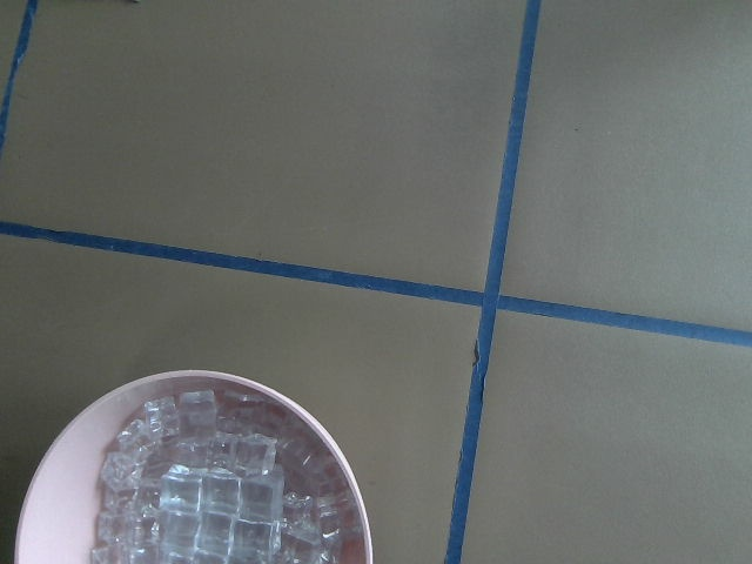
For my lab report, what is the width of the ice cube located at (196, 410)? Reply in plain English.
=> The ice cube located at (196, 410) is approximately 23mm in width.
How far does the ice cube located at (196, 410) sit from the pink bowl located at (64, 496)? Reply in plain English.
=> The distance separating the pink bowl located at (64, 496) and the ice cube located at (196, 410) is roughly 92mm.
